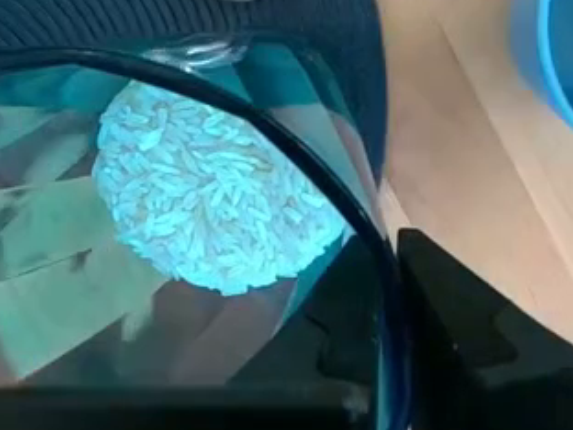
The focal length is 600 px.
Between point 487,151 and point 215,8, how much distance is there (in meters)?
0.12

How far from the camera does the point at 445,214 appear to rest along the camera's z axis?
24.1cm

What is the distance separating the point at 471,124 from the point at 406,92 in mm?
28

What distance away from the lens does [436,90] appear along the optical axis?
0.23 m

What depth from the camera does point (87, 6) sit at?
0.24m

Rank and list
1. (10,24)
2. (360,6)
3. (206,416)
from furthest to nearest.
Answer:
1. (10,24)
2. (360,6)
3. (206,416)

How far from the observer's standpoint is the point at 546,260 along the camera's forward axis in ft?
0.78

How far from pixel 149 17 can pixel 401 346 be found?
0.636ft

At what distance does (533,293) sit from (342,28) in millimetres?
133

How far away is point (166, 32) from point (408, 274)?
0.607ft

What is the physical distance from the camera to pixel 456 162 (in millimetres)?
234

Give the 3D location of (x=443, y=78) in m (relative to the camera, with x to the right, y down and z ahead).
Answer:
(0.061, -0.053, 0.226)

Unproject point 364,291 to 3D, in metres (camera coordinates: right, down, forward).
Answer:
(0.011, 0.010, 0.081)

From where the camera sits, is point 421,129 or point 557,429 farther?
point 421,129

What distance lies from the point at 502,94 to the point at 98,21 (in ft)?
0.54

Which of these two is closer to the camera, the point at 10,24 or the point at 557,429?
the point at 557,429

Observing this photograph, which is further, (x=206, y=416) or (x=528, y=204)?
(x=528, y=204)

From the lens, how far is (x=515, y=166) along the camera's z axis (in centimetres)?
23.1

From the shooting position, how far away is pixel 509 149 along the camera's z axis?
0.752ft

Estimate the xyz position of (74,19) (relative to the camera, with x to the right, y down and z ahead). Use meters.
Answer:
(-0.088, -0.081, 0.244)

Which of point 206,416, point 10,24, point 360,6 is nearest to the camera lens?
point 206,416

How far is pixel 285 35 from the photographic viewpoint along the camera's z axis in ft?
0.75

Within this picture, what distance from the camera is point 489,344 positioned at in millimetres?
65
